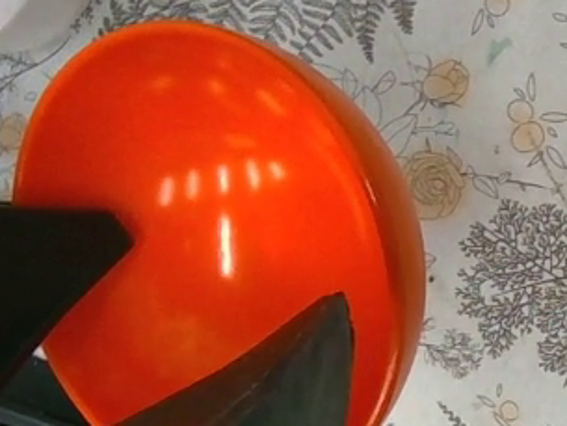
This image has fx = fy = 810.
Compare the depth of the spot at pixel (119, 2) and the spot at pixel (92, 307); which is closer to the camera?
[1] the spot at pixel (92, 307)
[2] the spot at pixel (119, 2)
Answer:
1
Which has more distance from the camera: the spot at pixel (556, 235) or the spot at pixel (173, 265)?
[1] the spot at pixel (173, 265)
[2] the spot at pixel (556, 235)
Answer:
2
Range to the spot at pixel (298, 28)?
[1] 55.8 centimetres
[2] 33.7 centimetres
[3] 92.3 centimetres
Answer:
2
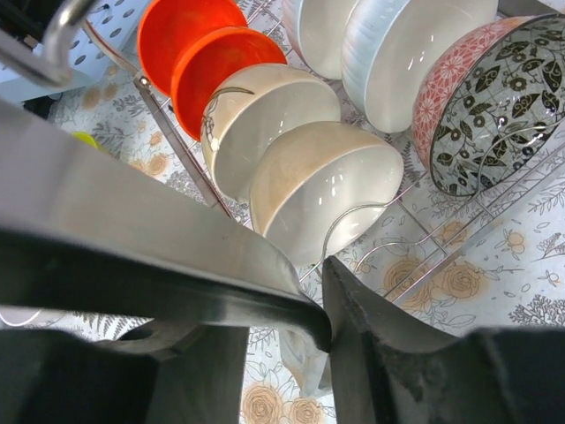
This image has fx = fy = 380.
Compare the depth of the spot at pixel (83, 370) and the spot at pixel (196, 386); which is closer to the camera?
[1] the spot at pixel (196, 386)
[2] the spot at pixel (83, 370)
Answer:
2
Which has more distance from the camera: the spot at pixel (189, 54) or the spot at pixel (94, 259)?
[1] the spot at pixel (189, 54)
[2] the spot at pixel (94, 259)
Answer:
1
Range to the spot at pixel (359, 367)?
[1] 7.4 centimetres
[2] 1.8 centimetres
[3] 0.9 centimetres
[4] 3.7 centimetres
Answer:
1
